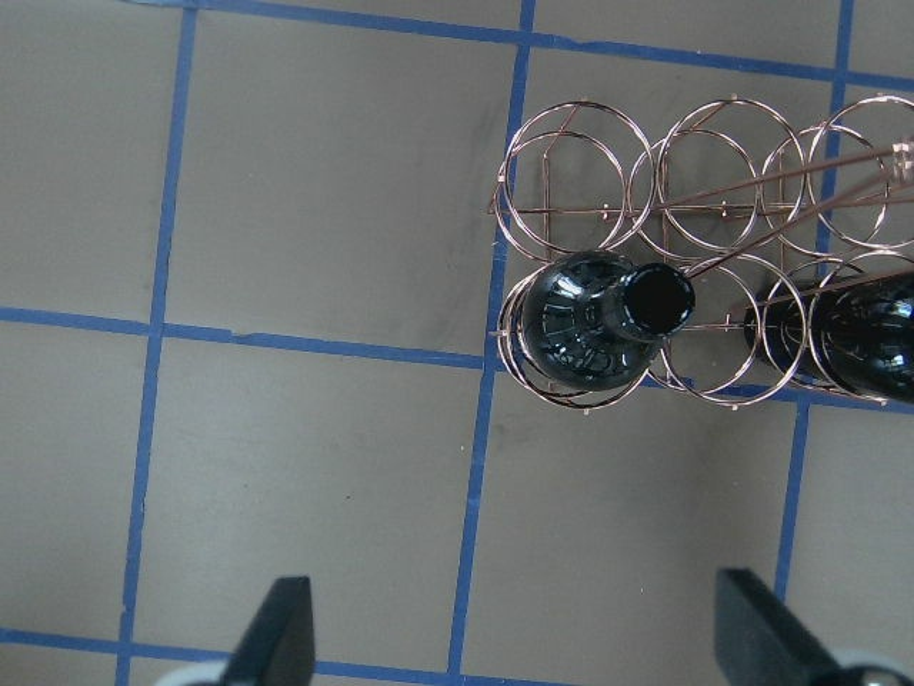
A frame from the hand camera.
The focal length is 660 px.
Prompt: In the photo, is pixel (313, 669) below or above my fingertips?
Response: below

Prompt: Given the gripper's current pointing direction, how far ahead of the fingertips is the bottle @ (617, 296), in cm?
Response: 8.3 cm

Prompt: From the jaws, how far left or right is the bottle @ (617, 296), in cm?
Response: 4.4 cm right

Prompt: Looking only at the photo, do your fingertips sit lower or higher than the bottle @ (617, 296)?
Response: lower

